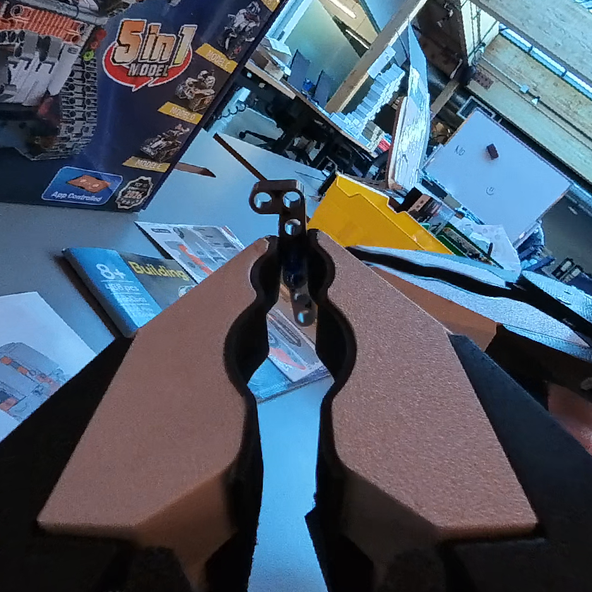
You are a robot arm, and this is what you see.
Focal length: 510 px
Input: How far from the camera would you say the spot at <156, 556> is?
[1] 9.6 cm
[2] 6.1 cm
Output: [2]
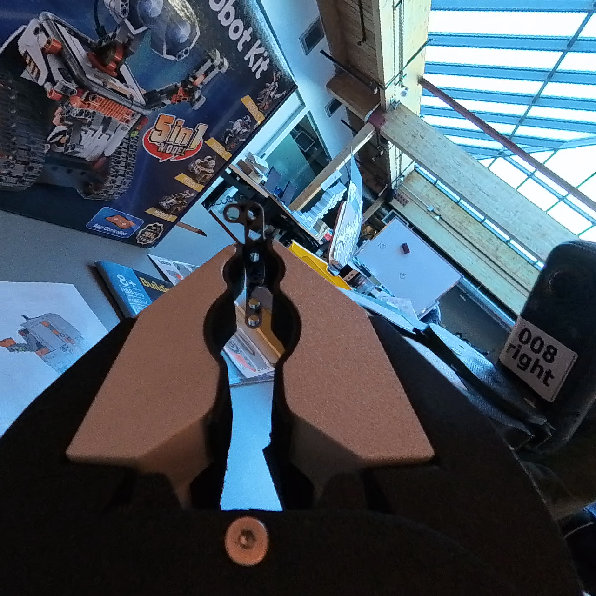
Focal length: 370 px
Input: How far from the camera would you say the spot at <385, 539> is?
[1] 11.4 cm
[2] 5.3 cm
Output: [2]
